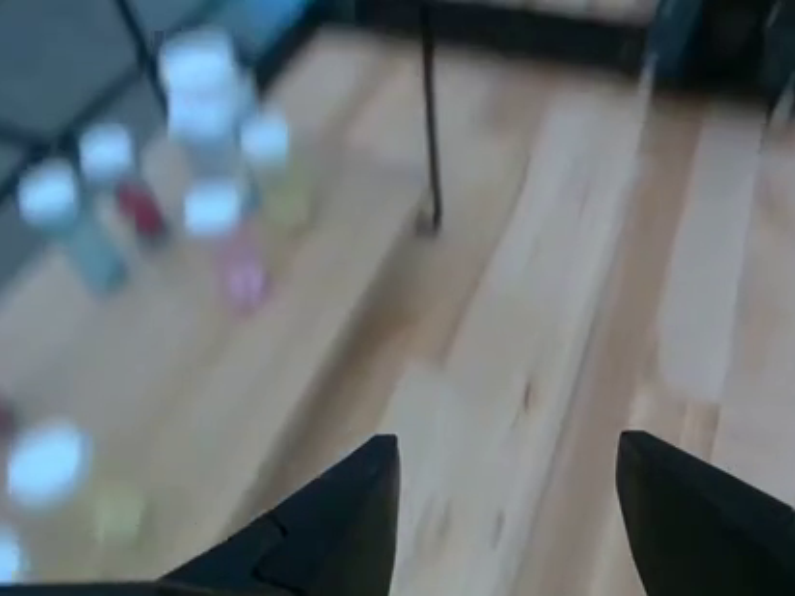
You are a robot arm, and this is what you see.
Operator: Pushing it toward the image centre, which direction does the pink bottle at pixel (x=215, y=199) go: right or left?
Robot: right
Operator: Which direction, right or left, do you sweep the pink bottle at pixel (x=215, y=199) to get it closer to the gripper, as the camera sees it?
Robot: right
